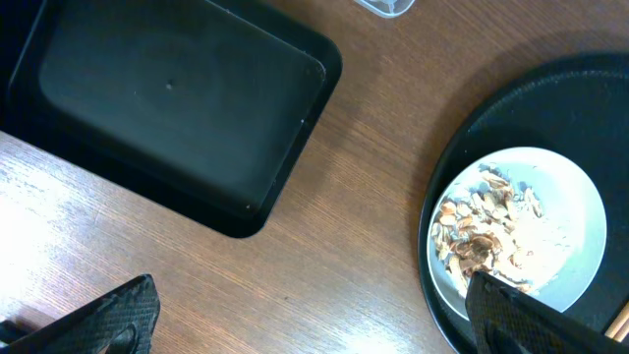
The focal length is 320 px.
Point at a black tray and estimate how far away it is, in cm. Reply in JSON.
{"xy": [168, 98], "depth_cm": 29.3}
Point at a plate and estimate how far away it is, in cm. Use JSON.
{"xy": [569, 197], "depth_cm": 32.6}
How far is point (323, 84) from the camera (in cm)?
30.2
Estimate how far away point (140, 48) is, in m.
0.286
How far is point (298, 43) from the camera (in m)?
0.293
